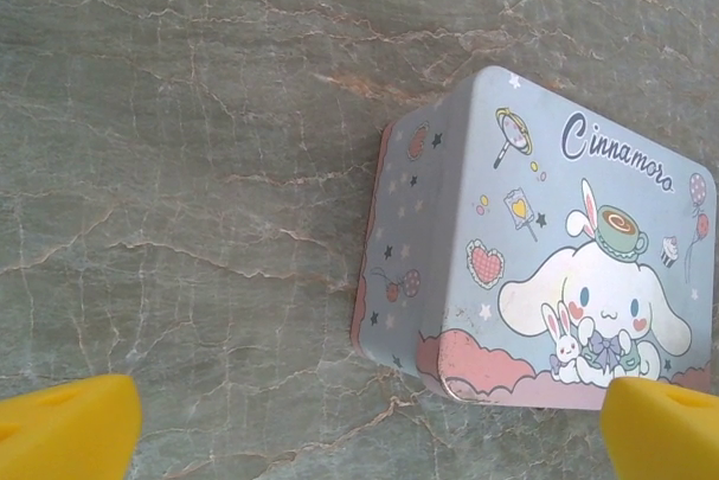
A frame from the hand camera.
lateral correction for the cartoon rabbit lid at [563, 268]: right
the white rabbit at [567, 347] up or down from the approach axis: down
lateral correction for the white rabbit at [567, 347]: right
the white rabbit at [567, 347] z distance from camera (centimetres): 19
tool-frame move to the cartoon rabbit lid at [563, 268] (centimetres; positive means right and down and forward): 8, 3, 10
